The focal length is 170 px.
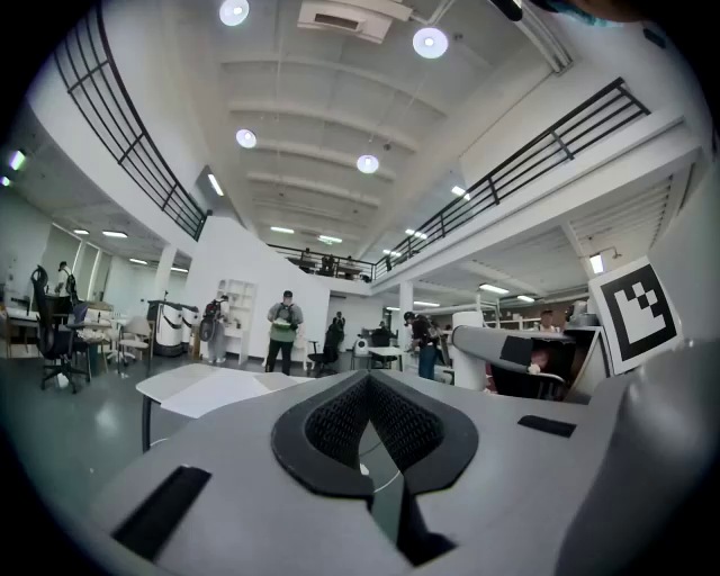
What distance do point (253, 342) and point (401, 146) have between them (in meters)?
6.809

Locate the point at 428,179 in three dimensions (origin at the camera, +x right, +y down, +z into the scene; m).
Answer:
(1.674, -2.863, 3.918)

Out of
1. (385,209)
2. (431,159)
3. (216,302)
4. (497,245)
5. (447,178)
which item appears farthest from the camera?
(385,209)

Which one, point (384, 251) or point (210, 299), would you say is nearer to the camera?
point (210, 299)

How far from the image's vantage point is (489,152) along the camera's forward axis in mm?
2326

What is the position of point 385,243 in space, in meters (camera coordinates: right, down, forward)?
(1.163, -2.481, 9.411)

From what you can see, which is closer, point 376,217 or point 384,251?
point 376,217

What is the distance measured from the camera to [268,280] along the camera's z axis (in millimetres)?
3997

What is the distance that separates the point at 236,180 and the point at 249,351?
5894 mm

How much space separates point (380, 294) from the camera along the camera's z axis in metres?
6.523

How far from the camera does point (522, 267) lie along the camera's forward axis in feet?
10.277

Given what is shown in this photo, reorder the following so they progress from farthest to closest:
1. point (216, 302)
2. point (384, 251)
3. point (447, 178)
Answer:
point (384, 251) → point (447, 178) → point (216, 302)

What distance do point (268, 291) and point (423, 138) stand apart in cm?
609.6

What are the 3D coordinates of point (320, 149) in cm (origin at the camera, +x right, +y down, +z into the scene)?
(-142.8, -442.9, 446.9)

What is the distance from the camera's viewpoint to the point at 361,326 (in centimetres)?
720.8

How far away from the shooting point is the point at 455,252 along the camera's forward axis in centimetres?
294.8

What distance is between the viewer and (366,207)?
7043 mm

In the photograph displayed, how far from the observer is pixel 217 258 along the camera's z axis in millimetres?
3591

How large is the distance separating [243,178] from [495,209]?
25.888 ft

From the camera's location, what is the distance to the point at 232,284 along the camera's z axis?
142.13 inches

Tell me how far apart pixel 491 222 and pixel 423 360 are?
2447 mm

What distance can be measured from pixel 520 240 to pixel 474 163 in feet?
6.448

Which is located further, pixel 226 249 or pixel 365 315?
pixel 365 315
